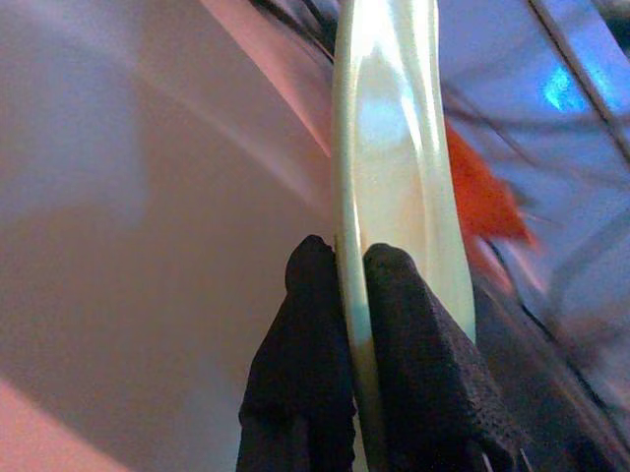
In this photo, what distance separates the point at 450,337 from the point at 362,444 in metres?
0.022

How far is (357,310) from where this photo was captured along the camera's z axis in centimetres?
6.9

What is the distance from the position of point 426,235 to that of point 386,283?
0.135m

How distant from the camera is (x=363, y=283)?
7.1 centimetres

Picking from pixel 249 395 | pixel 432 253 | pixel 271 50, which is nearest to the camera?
pixel 249 395

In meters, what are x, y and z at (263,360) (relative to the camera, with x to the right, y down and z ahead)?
(-0.009, 0.019, 0.063)

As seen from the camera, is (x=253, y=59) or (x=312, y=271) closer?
(x=312, y=271)

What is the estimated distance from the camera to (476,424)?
0.055m

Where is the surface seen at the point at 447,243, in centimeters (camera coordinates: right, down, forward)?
(7.1, 0.1, 21.8)

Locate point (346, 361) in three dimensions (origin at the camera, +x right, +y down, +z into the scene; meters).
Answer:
(0.005, 0.019, 0.062)

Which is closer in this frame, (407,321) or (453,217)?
(407,321)

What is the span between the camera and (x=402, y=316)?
0.067m

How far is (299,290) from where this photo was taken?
0.071 m

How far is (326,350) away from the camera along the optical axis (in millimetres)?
62

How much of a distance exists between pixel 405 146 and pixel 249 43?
142 millimetres

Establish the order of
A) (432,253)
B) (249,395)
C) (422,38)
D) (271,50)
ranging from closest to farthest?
(249,395) < (422,38) < (432,253) < (271,50)

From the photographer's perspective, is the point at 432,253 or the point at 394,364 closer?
the point at 394,364

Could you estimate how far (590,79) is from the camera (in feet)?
1.392

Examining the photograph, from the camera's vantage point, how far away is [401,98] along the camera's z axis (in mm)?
169

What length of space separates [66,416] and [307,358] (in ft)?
0.194

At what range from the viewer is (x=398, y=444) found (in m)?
0.060

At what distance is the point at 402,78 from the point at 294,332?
13.8 cm
